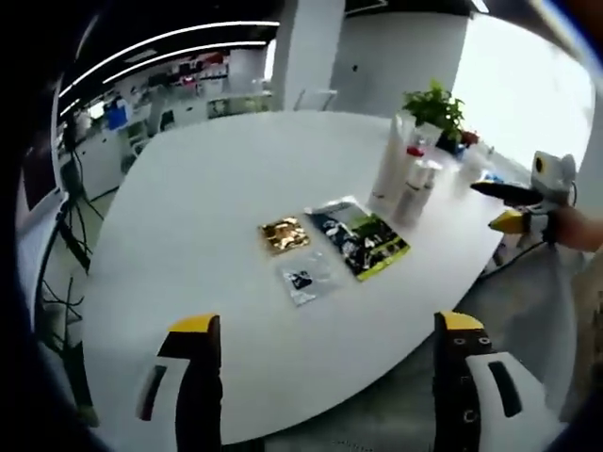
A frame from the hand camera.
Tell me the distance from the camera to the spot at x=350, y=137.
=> 28.6 in
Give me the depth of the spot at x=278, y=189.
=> 15.3 in
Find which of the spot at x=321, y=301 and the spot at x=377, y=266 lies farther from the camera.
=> the spot at x=377, y=266
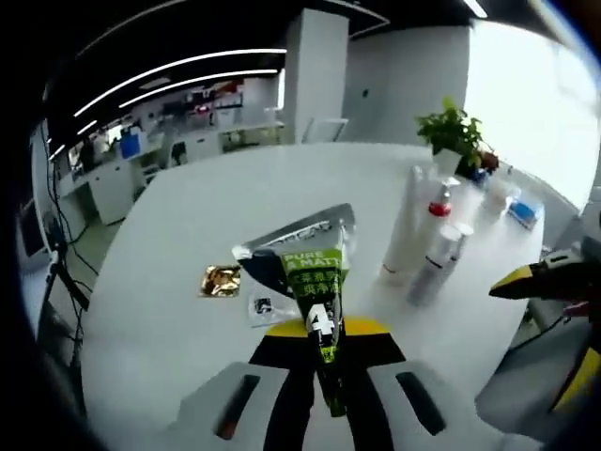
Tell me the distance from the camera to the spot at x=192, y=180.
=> 24.3 in
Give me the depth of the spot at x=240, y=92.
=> 144.4 in
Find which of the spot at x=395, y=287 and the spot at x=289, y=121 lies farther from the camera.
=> the spot at x=289, y=121
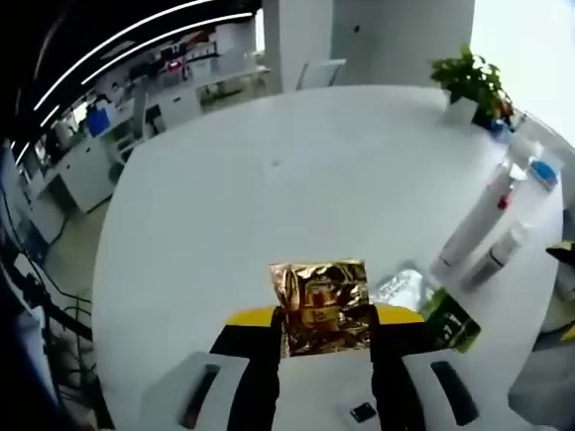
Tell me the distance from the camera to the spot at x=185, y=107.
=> 67.6 in
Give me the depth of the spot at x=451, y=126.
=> 23.2 in
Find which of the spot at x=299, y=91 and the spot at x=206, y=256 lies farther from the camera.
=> the spot at x=299, y=91
